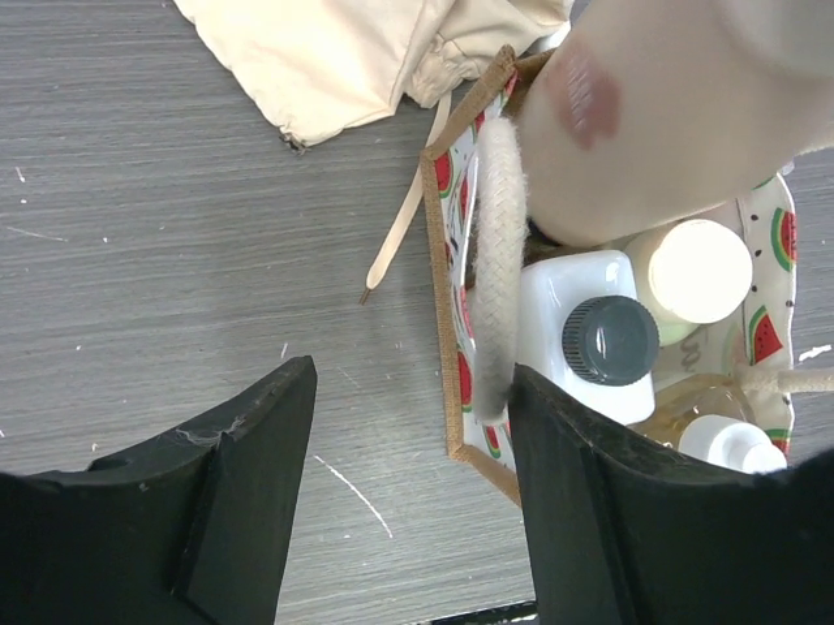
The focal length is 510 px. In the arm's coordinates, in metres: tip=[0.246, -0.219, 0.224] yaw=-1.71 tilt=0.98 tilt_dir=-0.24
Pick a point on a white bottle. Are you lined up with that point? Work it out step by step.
White bottle: at (731, 103)
Where the gripper would land, going straight down: (364, 365)
Error right in the image ~ 0.083 m
Error up in the image ~ 0.074 m
Image right, in the arm's axes = (cos(yaw), sin(yaw)) = (cos(-1.71), sin(-1.71)) = (-0.139, -0.990)
Image up, in the arm's axes = (-sin(yaw), cos(yaw)) = (0.990, -0.139)
Move = error right * image right + error up * image up = 0.083 * (-0.139, -0.990) + 0.074 * (0.990, -0.139) = (0.062, -0.092) m
New position = tip + move = (0.246, -0.219) + (0.062, -0.092) = (0.308, -0.311) m
Length of the move = sqrt(0.062**2 + (-0.092)**2) = 0.111 m
Lined up (within 0.02 m)? 0.111 >= 0.02, so no
